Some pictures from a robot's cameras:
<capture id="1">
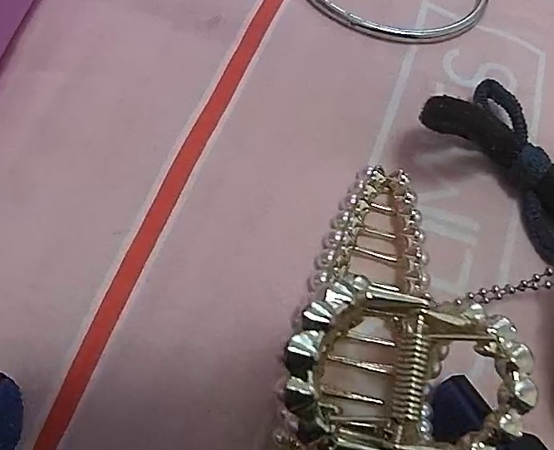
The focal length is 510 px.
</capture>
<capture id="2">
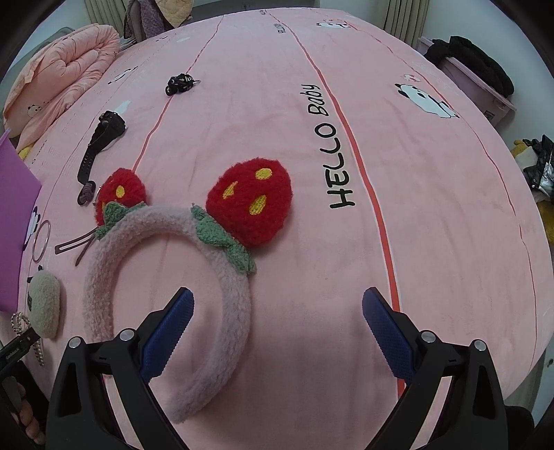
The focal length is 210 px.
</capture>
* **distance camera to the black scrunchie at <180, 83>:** 0.26 m.
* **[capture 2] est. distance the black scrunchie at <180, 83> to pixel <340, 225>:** 0.34 m.
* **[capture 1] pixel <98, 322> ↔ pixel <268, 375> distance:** 0.04 m.
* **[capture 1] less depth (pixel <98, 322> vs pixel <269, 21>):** Pixel <98, 322>.
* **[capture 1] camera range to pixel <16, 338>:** 0.11 m.
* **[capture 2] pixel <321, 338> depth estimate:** 0.13 m.
